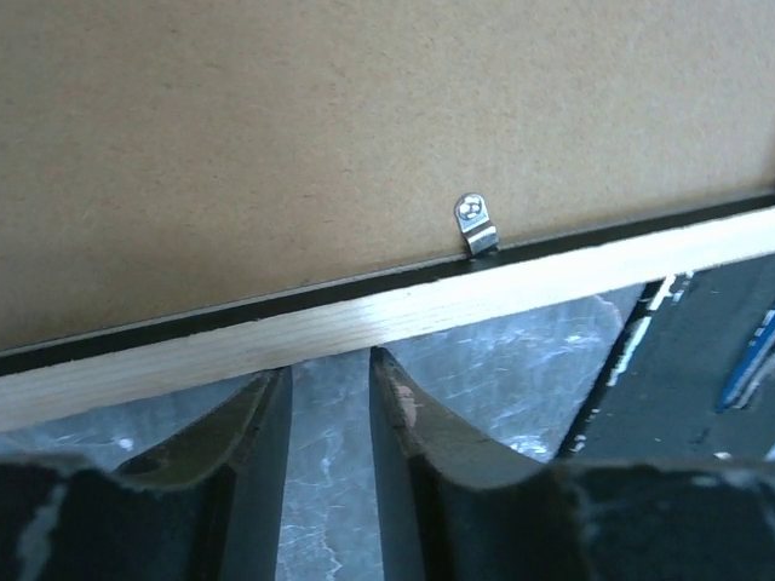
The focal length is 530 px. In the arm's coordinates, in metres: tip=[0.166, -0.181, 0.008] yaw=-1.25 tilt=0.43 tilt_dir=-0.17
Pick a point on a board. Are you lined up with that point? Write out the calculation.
Board: pixel (102, 166)
Going straight down, the gripper lands at: (327, 357)
Error right in the picture ≈ -0.048 m
Error up in the picture ≈ 0.058 m
Picture right, in the arm's axes = (cos(yaw), sin(yaw)) = (cos(-1.25), sin(-1.25)) = (0.315, -0.949)
Picture up, in the arm's axes = (-sin(yaw), cos(yaw)) = (0.949, 0.315)
Move = error right × picture right + error up × picture up = -0.048 × (0.315, -0.949) + 0.058 × (0.949, 0.315) = (0.040, 0.064) m
Target = tip + move = (0.166, -0.181) + (0.040, 0.064) = (0.206, -0.117) m
Distance to move = √(0.040² + 0.064²) = 0.075 m
Lined up (within 0.02 m)? 0.075 ≥ 0.02, so no
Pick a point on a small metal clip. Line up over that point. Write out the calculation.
Small metal clip: pixel (477, 226)
Going straight down, the gripper lands at: (327, 357)
Error right in the picture ≈ 0.043 m
Error up in the picture ≈ 0.035 m
Picture right, in the arm's axes = (cos(yaw), sin(yaw)) = (cos(-1.25), sin(-1.25)) = (0.315, -0.949)
Picture up, in the arm's axes = (-sin(yaw), cos(yaw)) = (0.949, 0.315)
Move = error right × picture right + error up × picture up = 0.043 × (0.315, -0.949) + 0.035 × (0.949, 0.315) = (0.047, -0.030) m
Target = tip + move = (0.166, -0.181) + (0.047, -0.030) = (0.213, -0.211) m
Distance to move = √(0.047² + (-0.030)²) = 0.056 m
Lined up to begin with (within 0.02 m)? 0.056 ≥ 0.02, so no
